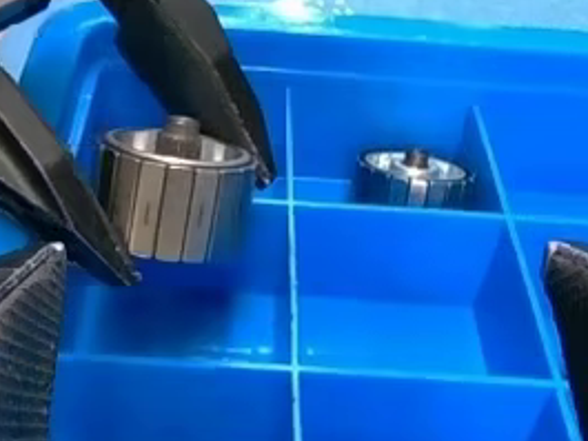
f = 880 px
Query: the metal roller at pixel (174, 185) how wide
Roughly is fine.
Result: 34 mm
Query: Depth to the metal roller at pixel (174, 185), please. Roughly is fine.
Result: 184 mm or so.
